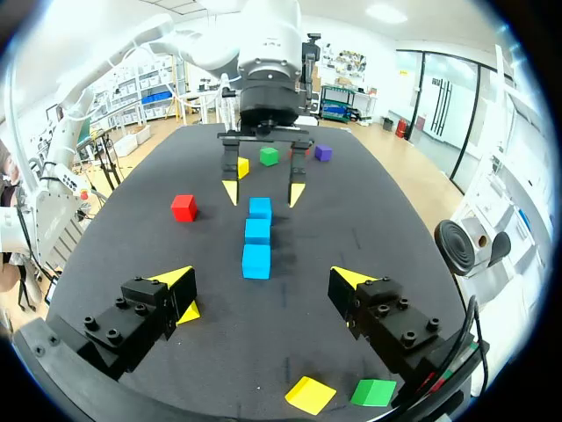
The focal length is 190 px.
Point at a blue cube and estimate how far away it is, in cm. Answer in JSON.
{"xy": [256, 258], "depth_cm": 19.5}
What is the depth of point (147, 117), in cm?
370.3
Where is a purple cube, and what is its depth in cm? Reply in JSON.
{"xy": [322, 153], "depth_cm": 41.9}
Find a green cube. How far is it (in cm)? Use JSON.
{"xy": [268, 154], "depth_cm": 39.0}
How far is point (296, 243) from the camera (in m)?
0.25
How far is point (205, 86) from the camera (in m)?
2.10
